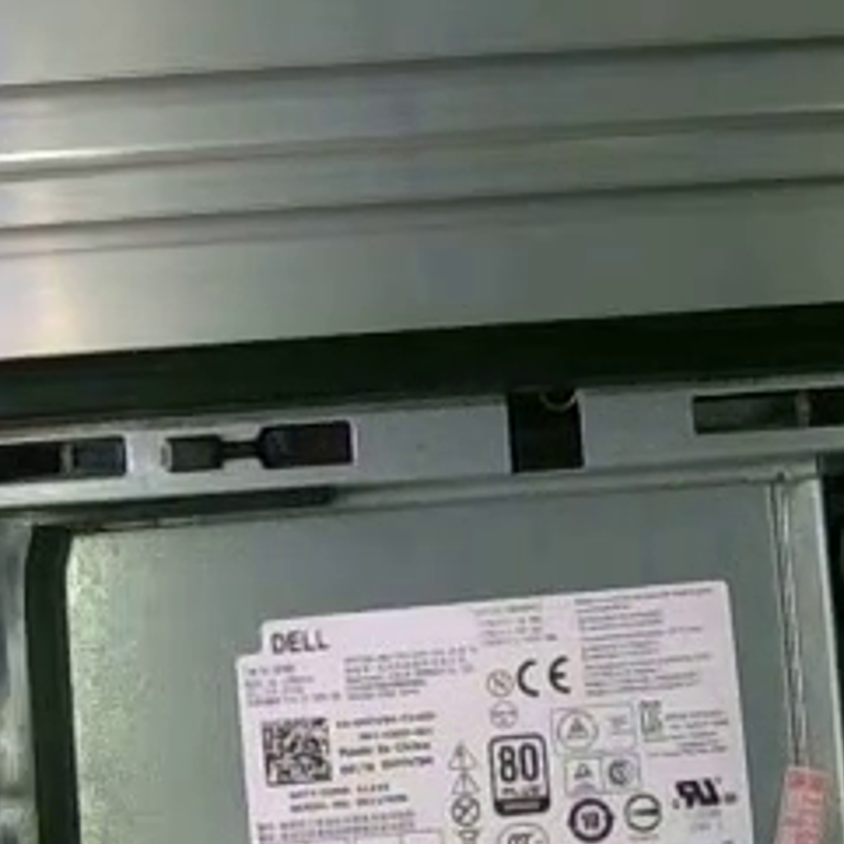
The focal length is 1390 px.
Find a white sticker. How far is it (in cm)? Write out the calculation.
Location: (506, 737)
Edges: (246, 762), (741, 717)
Size in the image = sqrt((741 - 246)^2 + (762 - 717)^2) = 497 px
Actual size: about 7.7 cm
Depth = focal length * actual size / size in the image = 1390 * 7.7 / 497 = 21.5 cm
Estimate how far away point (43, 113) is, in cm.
38.0
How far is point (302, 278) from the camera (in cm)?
37.8
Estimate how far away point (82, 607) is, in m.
0.214
